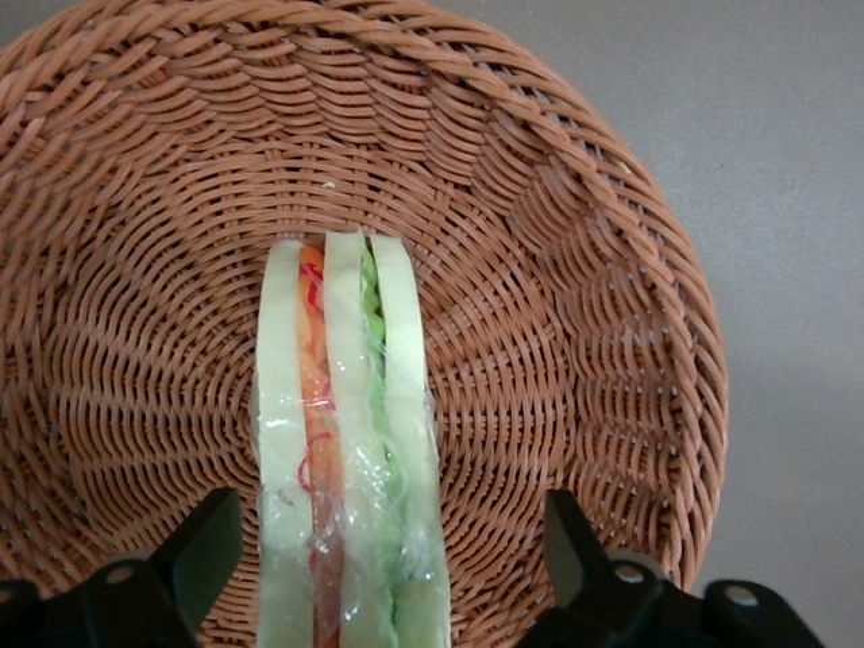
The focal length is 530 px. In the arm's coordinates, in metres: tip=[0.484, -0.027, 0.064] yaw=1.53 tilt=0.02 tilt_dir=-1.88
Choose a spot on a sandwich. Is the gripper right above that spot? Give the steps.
Sandwich: pixel (355, 446)
Where the gripper would land: (396, 498)
Error right in the picture ≈ -0.010 m
Error up in the picture ≈ 0.023 m
Picture right, in the arm's axes = (cos(yaw), sin(yaw)) = (cos(1.53), sin(1.53)) = (0.041, 0.999)
Picture up, in the arm's axes = (-sin(yaw), cos(yaw)) = (-0.999, 0.041)
Move = error right * picture right + error up * picture up = -0.010 * (0.041, 0.999) + 0.023 * (-0.999, 0.041) = (-0.023, -0.009) m
Target = tip + move = (0.484, -0.027) + (-0.023, -0.009) = (0.461, -0.036) m
Distance to move = sqrt((-0.023)^2 + (-0.009)^2) = 0.025 m
Lined up (within 0.02 m)? 0.025 >= 0.02, so no
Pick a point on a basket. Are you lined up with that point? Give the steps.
Basket: pixel (567, 270)
Where the gripper would land: (396, 498)
Error right in the picture ≈ 0.060 m
Error up in the picture ≈ 0.069 m
Picture right, in the arm's axes = (cos(yaw), sin(yaw)) = (cos(1.53), sin(1.53)) = (0.041, 0.999)
Picture up, in the arm's axes = (-sin(yaw), cos(yaw)) = (-0.999, 0.041)
Move = error right * picture right + error up * picture up = 0.060 * (0.041, 0.999) + 0.069 * (-0.999, 0.041) = (-0.066, 0.063) m
Target = tip + move = (0.484, -0.027) + (-0.066, 0.063) = (0.418, 0.036) m
Distance to move = sqrt((-0.066)^2 + 0.063^2) = 0.091 m
Lined up (within 0.02 m)? 0.091 >= 0.02, so no
